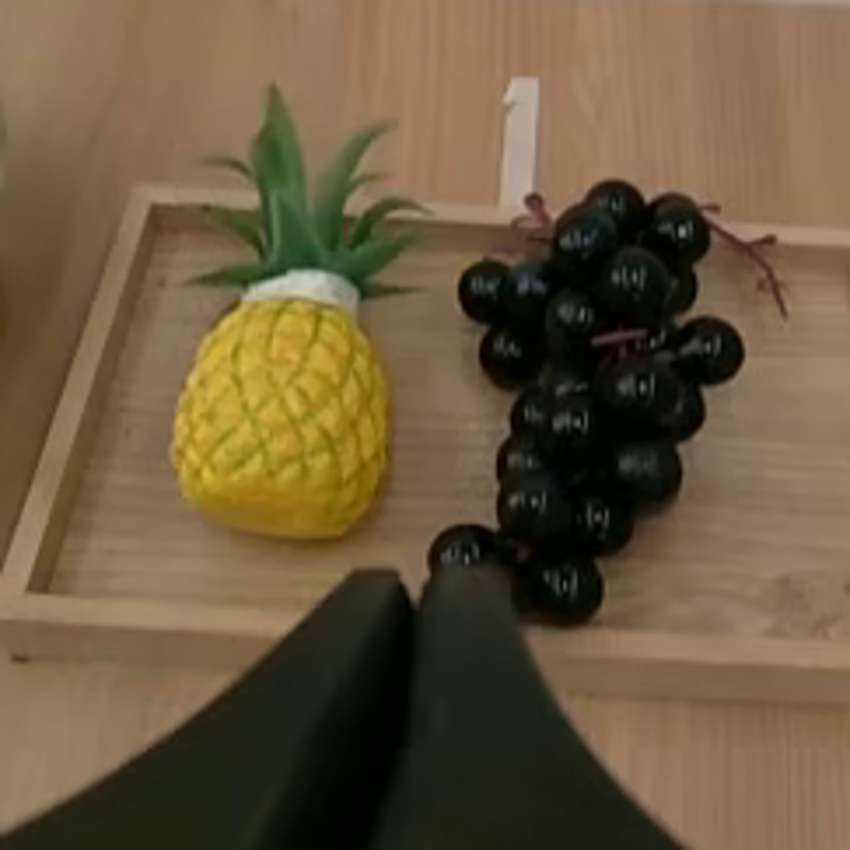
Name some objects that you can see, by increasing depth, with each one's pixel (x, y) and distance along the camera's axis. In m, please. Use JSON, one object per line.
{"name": "yellow toy pineapple", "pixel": [281, 418], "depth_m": 0.358}
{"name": "black grape bunch", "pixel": [610, 369], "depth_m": 0.373}

